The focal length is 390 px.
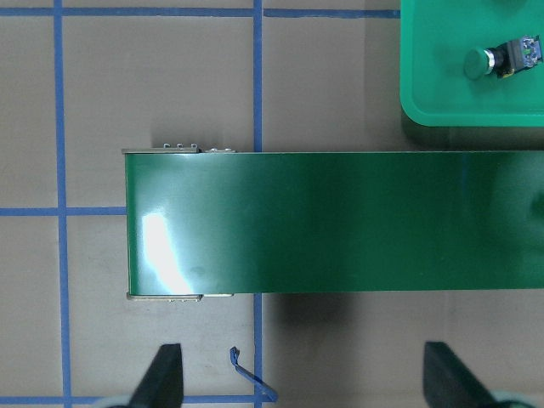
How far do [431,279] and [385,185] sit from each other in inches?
4.43

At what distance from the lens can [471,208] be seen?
419mm

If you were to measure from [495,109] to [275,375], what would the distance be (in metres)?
0.431

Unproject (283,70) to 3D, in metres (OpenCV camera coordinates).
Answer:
(0.009, -0.162, 0.480)

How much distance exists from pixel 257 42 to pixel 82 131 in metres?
0.240

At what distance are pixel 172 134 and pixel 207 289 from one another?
0.638ft

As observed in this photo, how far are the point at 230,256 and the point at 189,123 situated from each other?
0.176 m

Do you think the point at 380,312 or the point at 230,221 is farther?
the point at 380,312

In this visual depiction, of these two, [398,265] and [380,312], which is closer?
[398,265]

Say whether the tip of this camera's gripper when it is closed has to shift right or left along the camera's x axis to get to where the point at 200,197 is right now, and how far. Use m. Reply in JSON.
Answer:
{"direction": "left", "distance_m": 0.092}

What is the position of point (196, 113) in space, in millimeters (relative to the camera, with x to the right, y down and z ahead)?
(-97, -110, 481)

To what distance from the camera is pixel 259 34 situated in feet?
1.567

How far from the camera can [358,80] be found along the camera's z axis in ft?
1.583

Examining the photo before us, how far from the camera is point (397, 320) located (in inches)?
19.61

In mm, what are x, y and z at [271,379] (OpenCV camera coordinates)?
(-5, 224, 499)

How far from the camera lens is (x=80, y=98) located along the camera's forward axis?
47.7 centimetres

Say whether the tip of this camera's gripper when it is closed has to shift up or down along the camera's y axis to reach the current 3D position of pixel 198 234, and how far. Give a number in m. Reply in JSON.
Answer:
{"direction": "up", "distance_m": 0.026}

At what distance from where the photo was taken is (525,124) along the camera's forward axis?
46.0 cm

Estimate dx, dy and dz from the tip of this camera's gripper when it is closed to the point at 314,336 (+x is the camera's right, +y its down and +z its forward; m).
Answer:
(0.038, 0.109, 0.337)

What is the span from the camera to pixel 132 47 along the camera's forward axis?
0.475 meters

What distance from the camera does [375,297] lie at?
0.496 metres

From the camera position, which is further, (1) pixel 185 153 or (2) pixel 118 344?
(2) pixel 118 344

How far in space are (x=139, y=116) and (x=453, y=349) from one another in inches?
19.34

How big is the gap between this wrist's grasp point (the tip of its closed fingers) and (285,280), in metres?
0.261

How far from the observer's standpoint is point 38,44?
473 mm
